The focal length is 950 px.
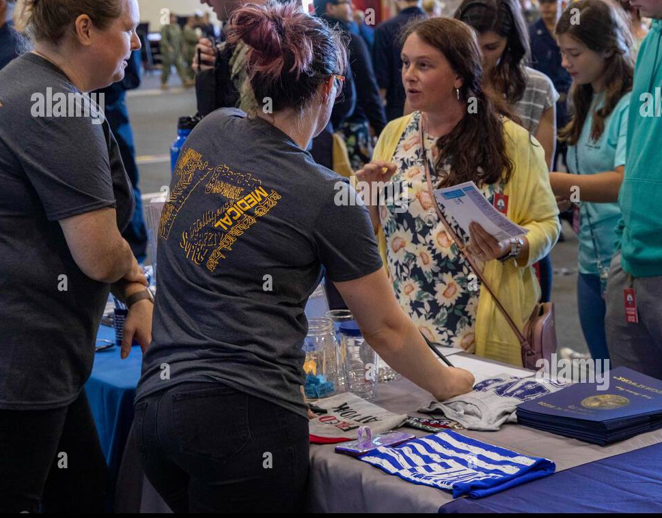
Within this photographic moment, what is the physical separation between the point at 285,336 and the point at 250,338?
75 mm

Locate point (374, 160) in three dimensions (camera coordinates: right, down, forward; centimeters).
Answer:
(13, -29, 275)

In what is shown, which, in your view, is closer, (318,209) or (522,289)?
(318,209)

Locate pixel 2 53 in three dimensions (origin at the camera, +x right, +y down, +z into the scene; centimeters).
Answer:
(-151, -94, 438)

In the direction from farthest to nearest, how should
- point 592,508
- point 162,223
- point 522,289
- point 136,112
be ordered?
1. point 136,112
2. point 522,289
3. point 162,223
4. point 592,508

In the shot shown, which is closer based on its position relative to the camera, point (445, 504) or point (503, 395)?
point (445, 504)

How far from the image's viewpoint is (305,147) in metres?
1.77

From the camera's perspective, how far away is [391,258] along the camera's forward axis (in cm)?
272

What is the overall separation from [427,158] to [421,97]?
175 mm

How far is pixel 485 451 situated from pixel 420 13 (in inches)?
209

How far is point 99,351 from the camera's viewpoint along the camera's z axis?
8.97 feet

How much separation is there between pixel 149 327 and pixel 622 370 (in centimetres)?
103

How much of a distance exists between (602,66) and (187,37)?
19184 mm

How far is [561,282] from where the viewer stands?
234 inches

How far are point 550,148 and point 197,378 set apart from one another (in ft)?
7.32

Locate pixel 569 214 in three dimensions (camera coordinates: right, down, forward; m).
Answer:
(1.28, -0.24, 5.03)

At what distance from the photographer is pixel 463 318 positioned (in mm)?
2592

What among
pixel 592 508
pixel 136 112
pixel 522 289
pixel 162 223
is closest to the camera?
pixel 592 508

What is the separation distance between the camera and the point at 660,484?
1572mm

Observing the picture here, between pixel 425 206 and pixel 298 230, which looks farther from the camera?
pixel 425 206

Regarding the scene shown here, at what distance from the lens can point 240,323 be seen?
1653 millimetres

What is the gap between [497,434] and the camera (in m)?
1.84
